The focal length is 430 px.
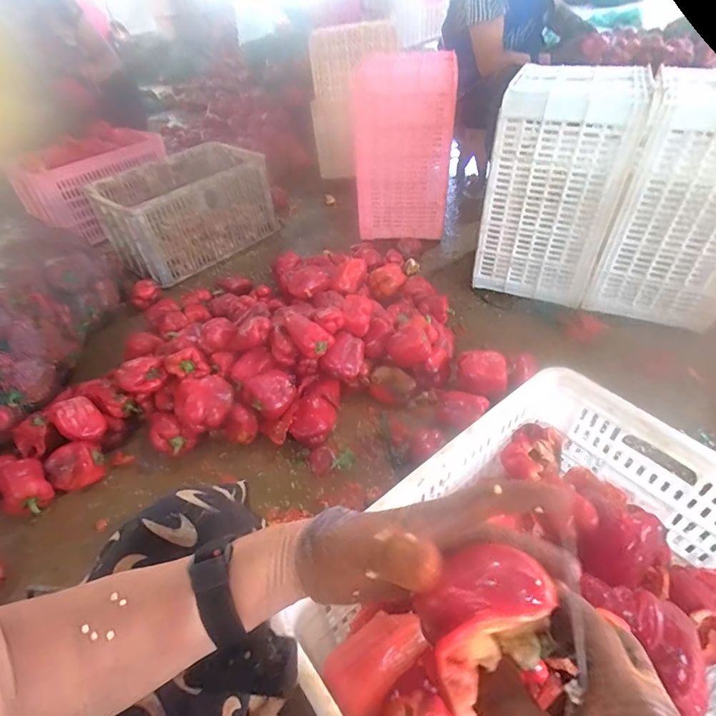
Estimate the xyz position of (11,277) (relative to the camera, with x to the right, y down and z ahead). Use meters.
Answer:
(-0.824, -0.191, 1.013)

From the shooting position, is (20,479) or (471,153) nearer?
(20,479)

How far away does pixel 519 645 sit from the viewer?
0.230 m

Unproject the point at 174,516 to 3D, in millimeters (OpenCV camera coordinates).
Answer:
(-144, 125, 334)

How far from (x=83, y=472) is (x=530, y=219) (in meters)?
1.156

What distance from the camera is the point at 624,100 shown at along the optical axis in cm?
85.0

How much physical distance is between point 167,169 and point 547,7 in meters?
1.484

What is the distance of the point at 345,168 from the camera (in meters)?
1.711

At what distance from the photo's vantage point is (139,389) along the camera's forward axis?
0.880 m

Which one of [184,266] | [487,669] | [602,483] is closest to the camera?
[487,669]

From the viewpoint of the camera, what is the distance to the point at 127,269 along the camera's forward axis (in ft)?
4.747

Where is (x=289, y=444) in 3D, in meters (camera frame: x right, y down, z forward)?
(-0.142, 0.180, 0.889)

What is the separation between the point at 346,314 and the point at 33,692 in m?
0.752

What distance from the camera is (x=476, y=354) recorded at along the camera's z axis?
93.2 centimetres

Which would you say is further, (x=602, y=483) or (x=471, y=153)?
(x=471, y=153)

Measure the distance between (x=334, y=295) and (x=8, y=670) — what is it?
1.005 m

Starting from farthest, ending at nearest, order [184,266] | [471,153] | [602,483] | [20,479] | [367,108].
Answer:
[471,153] → [184,266] → [367,108] → [20,479] → [602,483]

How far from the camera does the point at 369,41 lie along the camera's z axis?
1691 mm

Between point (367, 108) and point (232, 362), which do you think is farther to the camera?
point (367, 108)

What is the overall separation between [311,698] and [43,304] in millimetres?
1034

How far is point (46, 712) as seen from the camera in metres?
0.244

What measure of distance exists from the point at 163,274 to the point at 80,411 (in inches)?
24.09

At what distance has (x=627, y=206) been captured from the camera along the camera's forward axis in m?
0.962
